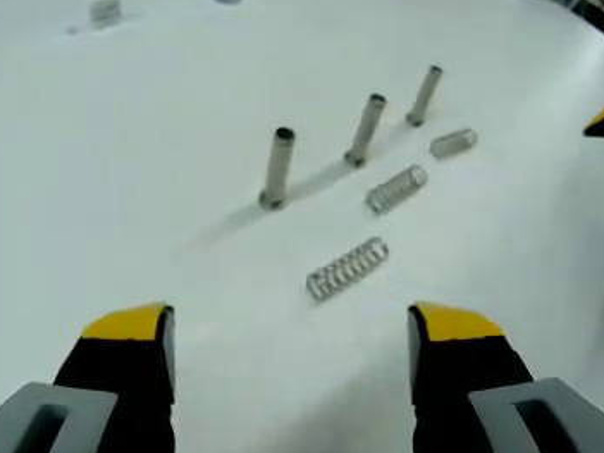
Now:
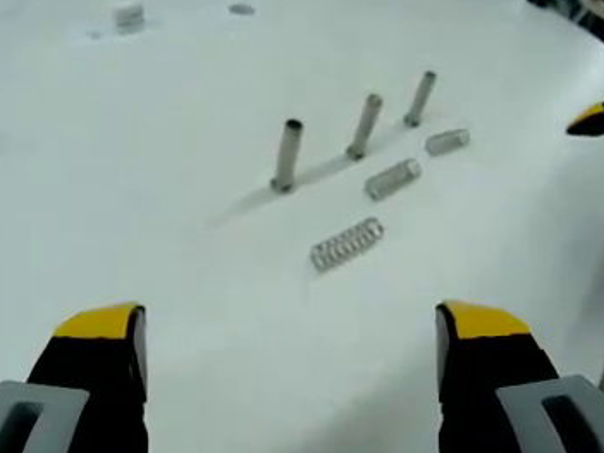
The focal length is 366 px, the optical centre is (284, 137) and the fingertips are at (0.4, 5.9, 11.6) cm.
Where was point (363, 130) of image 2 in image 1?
[364, 133]
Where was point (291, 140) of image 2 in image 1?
[282, 151]
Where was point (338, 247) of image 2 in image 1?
[337, 273]
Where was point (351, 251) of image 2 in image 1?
[352, 276]
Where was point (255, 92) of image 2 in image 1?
[245, 91]
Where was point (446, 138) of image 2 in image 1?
[452, 140]
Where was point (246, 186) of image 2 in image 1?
[234, 202]
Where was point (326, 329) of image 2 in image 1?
[325, 368]
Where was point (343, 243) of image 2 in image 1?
[343, 269]
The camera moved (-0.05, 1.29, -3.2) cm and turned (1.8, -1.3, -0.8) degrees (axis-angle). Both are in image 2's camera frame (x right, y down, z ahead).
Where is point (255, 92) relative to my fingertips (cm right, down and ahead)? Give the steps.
In image 1: (245, 91)
Lens distortion: small
Corrected for the turn = (245, 91) rotated by (-1.8, 1.3, 0.8) degrees = (254, 102)
Parallax in y = 102 - 92 = 10 px
Pixels from centre = 102 - 137 = -35 px
Depth = (focal length × move down - pixels from centre × move ahead) / parallax = (366 × 1.29 - (-35) × (-3.2)) / 10 = (472.14 - 112) / 10 = 360.14 / 10 = 36.0 cm
Right of the camera = (x - centre x) × depth / focal length = (255 - 284) × 36.0 / 366 = -2.9 cm
Down from the camera = (y - centre y) × depth / focal length = (92 - 137) × 36.0 / 366 = -4.4 cm
Offset = (right, down, depth) - fingertips = (-2.9, -4.4, 36.0) - (0.4, 5.9, 11.6) = (-3.3, -10.3, 24.4) cm
Between the fingers? no
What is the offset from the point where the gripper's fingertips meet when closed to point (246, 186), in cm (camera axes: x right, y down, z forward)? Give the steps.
In image 1: (234, 202)
Lens distortion: small
Corrected for the turn = (234, 202) rotated by (-1.8, 1.3, 0.8) degrees = (241, 213)
Parallax in y = 213 - 186 = 27 px
Pixels from centre = 213 - 137 = 76 px
Depth = (focal length × move down - pixels from centre × move ahead) / parallax = (366 × 1.29 - 76 × (-3.2)) / 27 = (472.14 - (-243.2)) / 27 = 715.34 / 27 = 26.5 cm
Right of the camera = (x - centre x) × depth / focal length = (246 - 284) × 26.5 / 366 = -2.8 cm
Down from the camera = (y - centre y) × depth / focal length = (186 - 137) × 26.5 / 366 = 3.5 cm
Offset = (right, down, depth) - fingertips = (-2.8, 3.5, 26.5) - (0.4, 5.9, 11.6) = (-3.2, -2.4, 14.9) cm
Between the fingers? no
